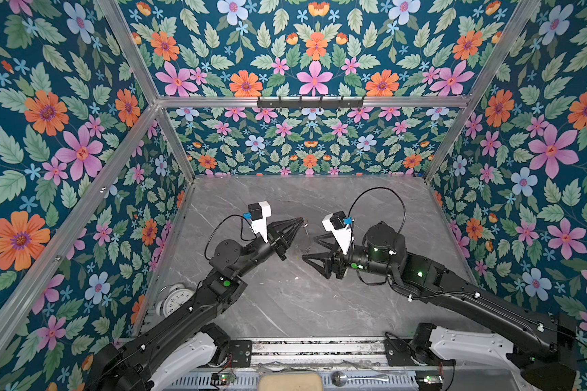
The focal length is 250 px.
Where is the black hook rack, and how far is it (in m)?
(322, 103), 0.940 m
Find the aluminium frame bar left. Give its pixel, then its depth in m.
(74, 228), 0.593 m
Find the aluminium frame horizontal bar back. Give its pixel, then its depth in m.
(162, 103), 0.945 m
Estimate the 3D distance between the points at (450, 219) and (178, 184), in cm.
125.3
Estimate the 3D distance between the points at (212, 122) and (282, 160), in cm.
35.0
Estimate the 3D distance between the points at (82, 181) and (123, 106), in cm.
29.5
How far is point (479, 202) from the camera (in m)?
0.94
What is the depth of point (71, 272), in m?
0.63
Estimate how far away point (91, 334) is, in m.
0.69
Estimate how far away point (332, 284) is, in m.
0.90
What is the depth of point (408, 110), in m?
1.00
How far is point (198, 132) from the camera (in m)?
1.07
